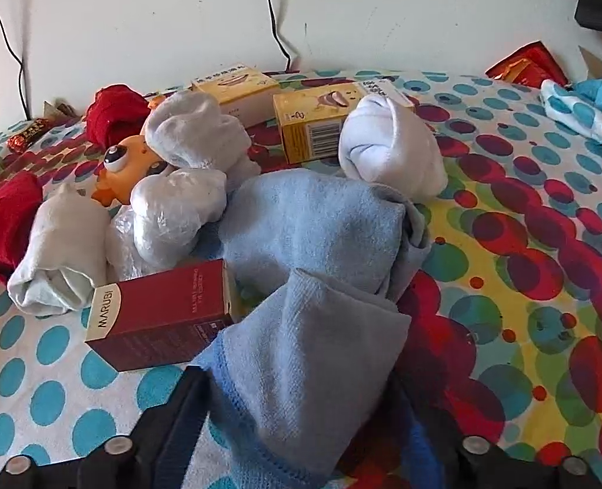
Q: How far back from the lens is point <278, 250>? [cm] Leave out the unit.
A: 14.4
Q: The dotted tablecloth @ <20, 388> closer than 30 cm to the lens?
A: yes
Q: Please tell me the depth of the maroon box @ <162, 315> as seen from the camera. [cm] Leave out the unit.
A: 12.4
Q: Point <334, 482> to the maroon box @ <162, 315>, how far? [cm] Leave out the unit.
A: 8.6
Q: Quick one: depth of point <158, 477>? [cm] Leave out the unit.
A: 6.2
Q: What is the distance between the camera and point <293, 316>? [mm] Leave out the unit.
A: 92
